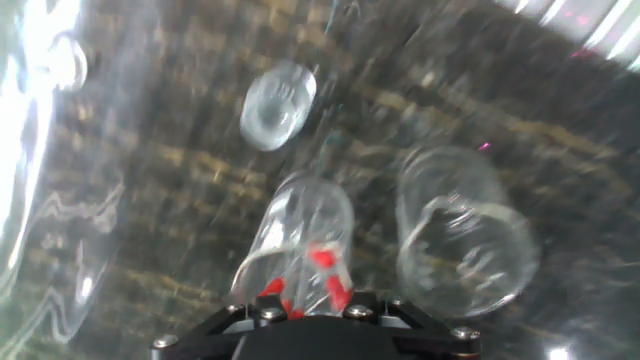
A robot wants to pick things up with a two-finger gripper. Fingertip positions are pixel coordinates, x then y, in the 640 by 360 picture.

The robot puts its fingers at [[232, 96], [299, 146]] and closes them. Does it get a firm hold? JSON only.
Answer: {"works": true}

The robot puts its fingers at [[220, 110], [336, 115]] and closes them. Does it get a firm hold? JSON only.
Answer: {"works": true}

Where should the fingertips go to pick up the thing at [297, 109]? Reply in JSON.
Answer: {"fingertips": [[241, 82], [316, 129]]}

